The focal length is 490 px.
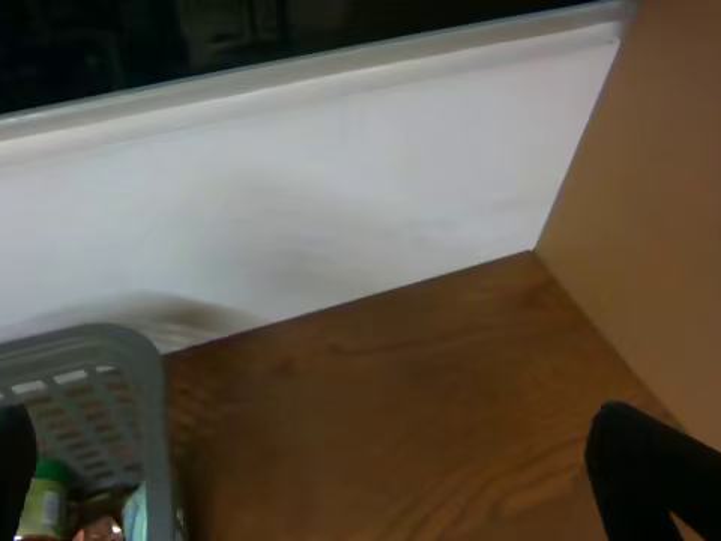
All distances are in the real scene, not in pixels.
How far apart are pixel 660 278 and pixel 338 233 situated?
15.99 inches

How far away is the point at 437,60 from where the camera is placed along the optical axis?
521 millimetres

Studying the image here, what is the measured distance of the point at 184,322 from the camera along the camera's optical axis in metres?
0.67

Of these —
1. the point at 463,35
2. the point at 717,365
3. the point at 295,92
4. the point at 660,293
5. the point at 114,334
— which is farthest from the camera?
the point at 660,293

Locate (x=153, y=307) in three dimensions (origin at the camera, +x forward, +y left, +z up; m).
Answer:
(0.632, 0.277, -0.049)

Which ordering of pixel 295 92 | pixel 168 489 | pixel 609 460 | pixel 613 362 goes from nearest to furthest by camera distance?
pixel 609 460
pixel 168 489
pixel 295 92
pixel 613 362

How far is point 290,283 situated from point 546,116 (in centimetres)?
40.4

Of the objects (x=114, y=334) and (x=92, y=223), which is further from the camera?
(x=92, y=223)

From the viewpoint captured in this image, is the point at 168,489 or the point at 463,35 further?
the point at 463,35

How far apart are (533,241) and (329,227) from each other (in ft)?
1.27

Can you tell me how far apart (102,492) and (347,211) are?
0.45 m

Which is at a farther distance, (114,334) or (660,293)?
(660,293)

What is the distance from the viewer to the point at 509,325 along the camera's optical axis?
29.79 inches

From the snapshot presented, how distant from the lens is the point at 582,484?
60.5 centimetres

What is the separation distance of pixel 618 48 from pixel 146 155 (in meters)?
0.56

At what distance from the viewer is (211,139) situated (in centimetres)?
48.8

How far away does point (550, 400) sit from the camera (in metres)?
0.68

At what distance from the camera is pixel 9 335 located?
573mm

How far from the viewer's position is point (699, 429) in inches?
25.05

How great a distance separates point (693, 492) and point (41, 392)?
1.601 feet

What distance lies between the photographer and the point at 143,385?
374mm

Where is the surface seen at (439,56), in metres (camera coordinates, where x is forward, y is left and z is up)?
(0.518, -0.082, 0.225)

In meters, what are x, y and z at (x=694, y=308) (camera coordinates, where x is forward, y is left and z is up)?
(0.598, -0.388, -0.045)
